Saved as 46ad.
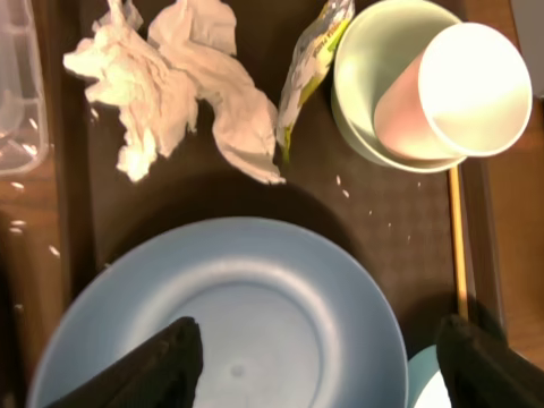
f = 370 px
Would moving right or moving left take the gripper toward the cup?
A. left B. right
B. right
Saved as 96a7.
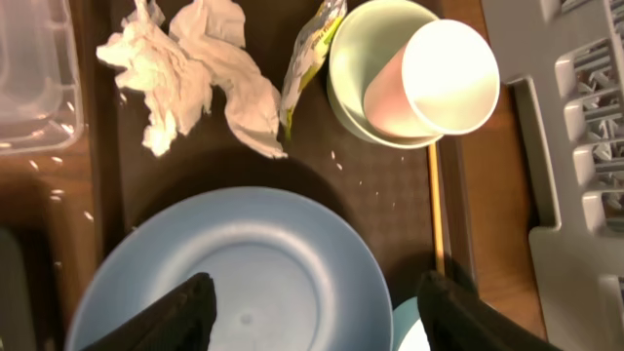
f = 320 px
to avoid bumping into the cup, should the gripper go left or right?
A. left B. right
A. left
